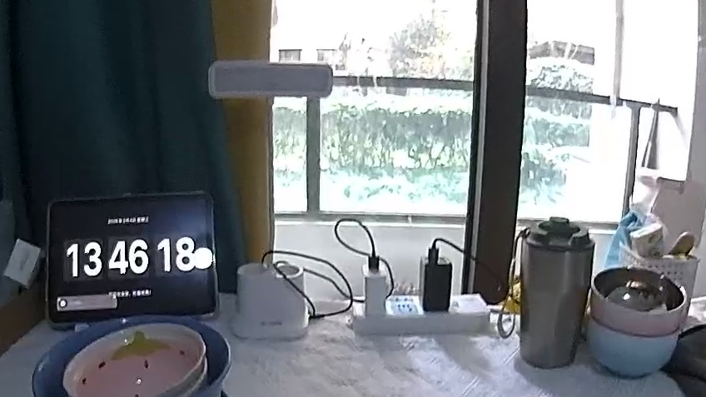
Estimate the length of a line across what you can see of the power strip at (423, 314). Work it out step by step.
Actual size ~ 18.5 cm
Edges: (353, 316), (489, 314)
Size in pixels = sqrt((489 - 353)**2 + (316 - 314)**2) = 136 px
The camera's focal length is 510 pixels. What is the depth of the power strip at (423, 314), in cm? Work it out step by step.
Distance = focal length * actual size / size in pixels = 510 * 18.5 / 136 = 69.4 cm
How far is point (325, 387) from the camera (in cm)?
54.5
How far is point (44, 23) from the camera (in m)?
0.56
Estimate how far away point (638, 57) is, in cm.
204.9
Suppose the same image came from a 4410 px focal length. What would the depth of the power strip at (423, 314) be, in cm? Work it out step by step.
Distance = focal length * actual size / size in pixels = 4410 * 18.5 / 136 = 599.9 cm
